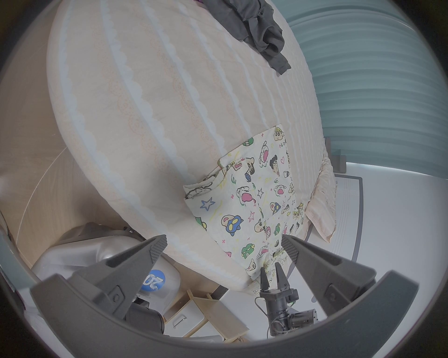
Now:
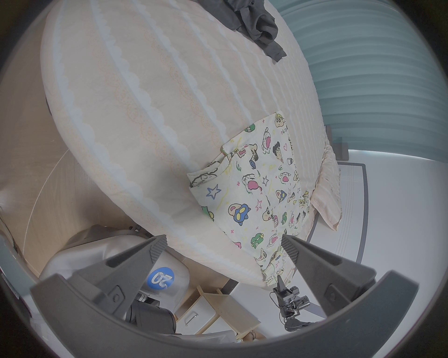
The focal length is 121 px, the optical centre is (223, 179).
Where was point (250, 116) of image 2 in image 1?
[250, 130]
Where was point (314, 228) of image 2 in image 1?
[308, 239]
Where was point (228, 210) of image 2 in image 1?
[220, 220]
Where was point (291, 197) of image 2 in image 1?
[285, 209]
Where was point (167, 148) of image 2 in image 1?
[166, 160]
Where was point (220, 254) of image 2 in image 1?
[211, 262]
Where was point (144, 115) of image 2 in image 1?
[145, 127]
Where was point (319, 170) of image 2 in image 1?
[315, 182]
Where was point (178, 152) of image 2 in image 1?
[176, 164]
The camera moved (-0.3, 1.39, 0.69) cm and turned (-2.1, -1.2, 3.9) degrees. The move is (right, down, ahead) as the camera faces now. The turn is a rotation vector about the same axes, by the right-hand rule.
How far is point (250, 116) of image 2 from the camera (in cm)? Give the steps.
Match in image 1: (250, 130)
Lens distortion: too large to triangulate
Estimated depth ≈ 22.7 cm
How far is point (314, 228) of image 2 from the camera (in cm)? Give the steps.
Match in image 1: (308, 239)
Lens distortion: too large to triangulate
Estimated depth ≈ 79.2 cm
